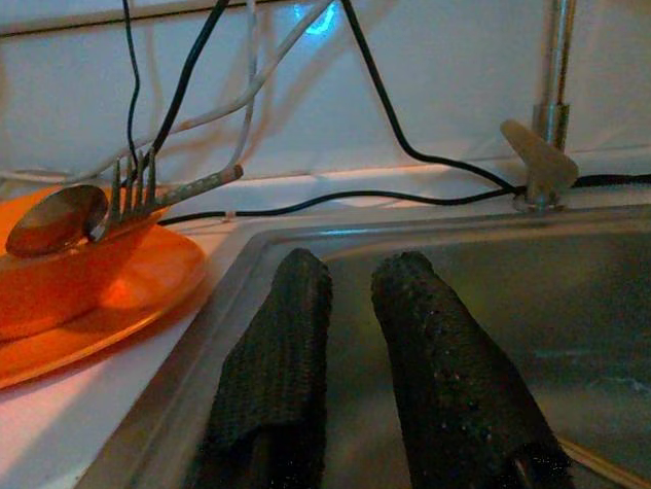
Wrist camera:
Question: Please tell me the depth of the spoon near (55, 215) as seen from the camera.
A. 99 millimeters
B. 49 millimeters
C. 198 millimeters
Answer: C. 198 millimeters

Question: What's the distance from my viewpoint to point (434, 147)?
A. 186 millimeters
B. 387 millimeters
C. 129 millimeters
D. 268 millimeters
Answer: B. 387 millimeters

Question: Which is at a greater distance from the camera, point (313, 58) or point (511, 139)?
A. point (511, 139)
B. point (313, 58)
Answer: B. point (313, 58)

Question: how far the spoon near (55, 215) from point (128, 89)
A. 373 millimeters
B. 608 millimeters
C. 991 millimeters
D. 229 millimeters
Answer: D. 229 millimeters

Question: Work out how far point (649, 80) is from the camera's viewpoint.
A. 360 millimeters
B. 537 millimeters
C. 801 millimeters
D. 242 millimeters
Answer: A. 360 millimeters

